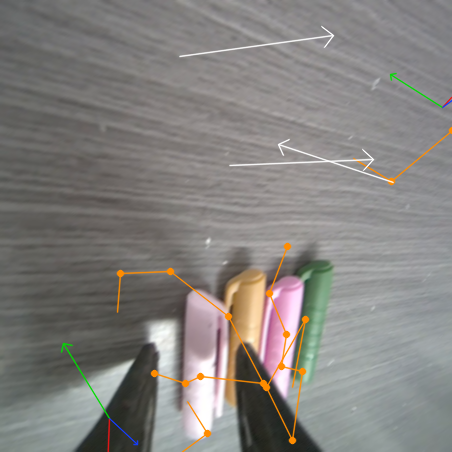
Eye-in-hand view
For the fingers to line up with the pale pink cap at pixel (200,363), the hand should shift 0.1 inches right.
